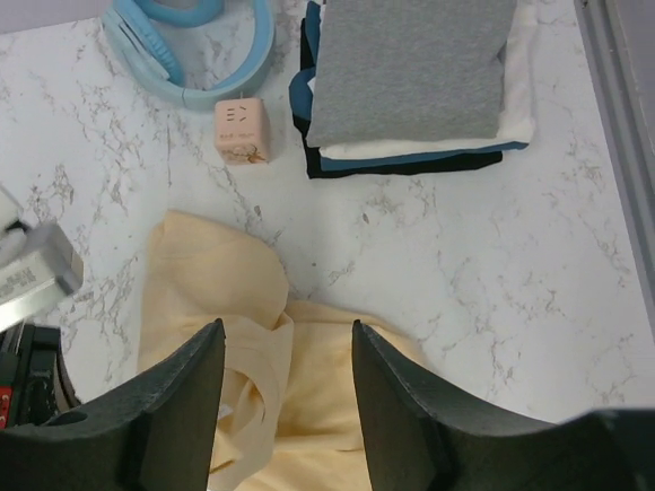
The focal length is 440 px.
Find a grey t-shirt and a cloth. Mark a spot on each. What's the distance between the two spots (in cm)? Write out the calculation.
Grey t-shirt: pixel (410, 68), depth ≈ 42.6 cm
Cloth: pixel (289, 443), depth ≈ 45.3 cm
Difference across the image ≈ 39.2 cm
Depth difference = 45.3 − 42.6 = 2.7 cm
Distance = √(difference across the image² + depth difference²) = √(39.2² + 2.7²) = 39.3 cm
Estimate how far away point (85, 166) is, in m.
0.579
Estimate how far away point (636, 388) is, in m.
0.442
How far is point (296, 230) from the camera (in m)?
0.522
